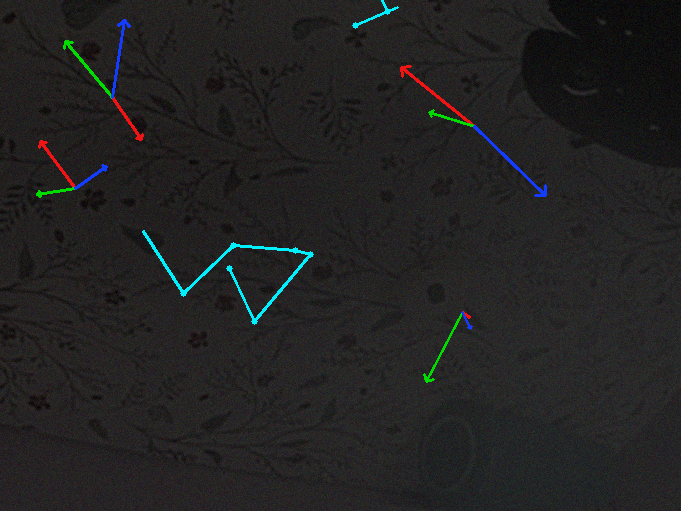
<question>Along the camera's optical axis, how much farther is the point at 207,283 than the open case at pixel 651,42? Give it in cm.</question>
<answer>37.0 cm.</answer>
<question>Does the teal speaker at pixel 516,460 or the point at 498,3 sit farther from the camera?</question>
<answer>The teal speaker at pixel 516,460.</answer>
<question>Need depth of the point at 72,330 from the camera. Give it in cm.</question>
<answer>51.7 cm.</answer>
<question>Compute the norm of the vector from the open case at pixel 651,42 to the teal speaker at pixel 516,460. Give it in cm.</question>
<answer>50.6 cm.</answer>
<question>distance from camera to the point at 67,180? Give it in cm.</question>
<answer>44.7 cm.</answer>
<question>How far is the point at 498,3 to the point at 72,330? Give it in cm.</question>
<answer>36.9 cm.</answer>
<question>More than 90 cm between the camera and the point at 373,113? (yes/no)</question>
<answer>No.</answer>
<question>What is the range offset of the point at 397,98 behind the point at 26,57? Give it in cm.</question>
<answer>6.4 cm.</answer>
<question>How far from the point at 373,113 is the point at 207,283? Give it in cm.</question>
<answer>16.7 cm.</answer>
